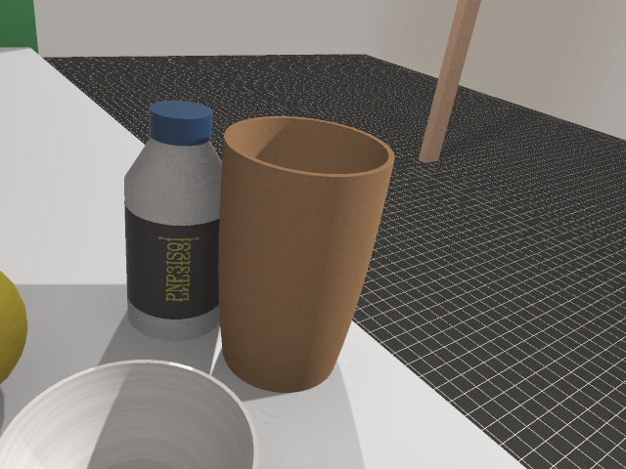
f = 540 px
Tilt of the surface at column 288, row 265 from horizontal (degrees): 88
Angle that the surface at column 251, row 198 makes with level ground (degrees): 90
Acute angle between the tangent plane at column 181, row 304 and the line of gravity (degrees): 0
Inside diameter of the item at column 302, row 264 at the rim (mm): 71
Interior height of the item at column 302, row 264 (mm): 118
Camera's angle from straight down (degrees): 62
